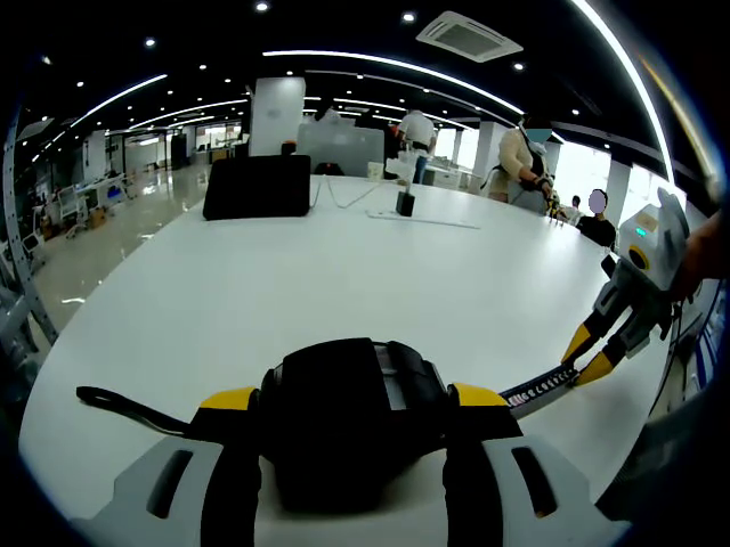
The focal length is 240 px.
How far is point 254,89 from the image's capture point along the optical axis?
319.3cm

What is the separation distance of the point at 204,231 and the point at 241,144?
477.4 cm

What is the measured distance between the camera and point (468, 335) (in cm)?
22.2

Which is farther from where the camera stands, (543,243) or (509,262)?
(543,243)

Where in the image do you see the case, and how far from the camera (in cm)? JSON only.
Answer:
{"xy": [354, 440], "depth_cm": 6.6}

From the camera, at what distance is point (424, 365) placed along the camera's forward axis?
3.64 inches

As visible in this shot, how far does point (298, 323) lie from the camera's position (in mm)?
214

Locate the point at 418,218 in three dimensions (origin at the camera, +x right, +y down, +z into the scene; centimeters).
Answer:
(13.8, -14.5, 55.8)

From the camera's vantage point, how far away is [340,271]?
300 millimetres

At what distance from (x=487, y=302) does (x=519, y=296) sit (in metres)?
0.075

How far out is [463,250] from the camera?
1.384 feet

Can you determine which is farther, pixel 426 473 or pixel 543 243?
pixel 543 243

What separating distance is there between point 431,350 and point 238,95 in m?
5.833

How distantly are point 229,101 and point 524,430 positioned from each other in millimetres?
6167

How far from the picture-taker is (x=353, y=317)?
0.753 ft

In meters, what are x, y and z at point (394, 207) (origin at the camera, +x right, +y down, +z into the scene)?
(0.087, -0.185, 0.610)

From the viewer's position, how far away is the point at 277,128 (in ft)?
11.626
